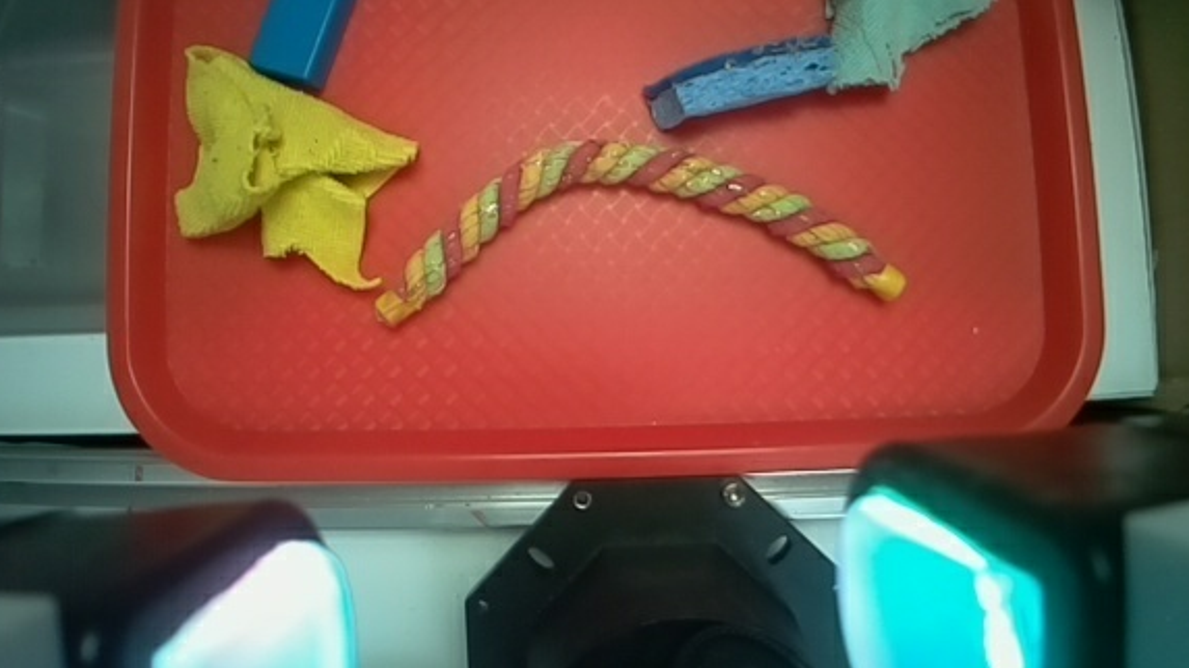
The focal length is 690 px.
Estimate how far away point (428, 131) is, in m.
0.283
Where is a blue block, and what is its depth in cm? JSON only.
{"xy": [310, 11], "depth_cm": 27.3}
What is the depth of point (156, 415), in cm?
26.1
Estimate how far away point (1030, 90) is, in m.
0.290
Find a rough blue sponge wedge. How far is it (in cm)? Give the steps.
Position in the image: (743, 77)
Endpoints: (648, 105), (832, 57)
Size in pixels = sqrt((832 - 648)**2 + (105 - 57)**2) = 190 px
True size ~ 7.5 cm
Distance = focal length * true size / size in pixels = 690 * 7.5 / 190 = 27.2 cm
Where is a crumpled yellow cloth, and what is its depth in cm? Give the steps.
Position in the image: (274, 167)
Endpoints: (261, 239), (306, 94)
Size in pixels = sqrt((306 - 261)**2 + (239 - 94)**2) = 152 px
True size ~ 6.0 cm
Distance = focal length * true size / size in pixels = 690 * 6.0 / 152 = 27.2 cm
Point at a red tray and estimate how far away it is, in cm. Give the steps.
Position in the image: (592, 401)
Endpoints: (115, 140), (1086, 140)
Size in pixels = 1086 - 115 = 971 px
True size ~ 40.4 cm
Distance = focal length * true size / size in pixels = 690 * 40.4 / 971 = 28.7 cm
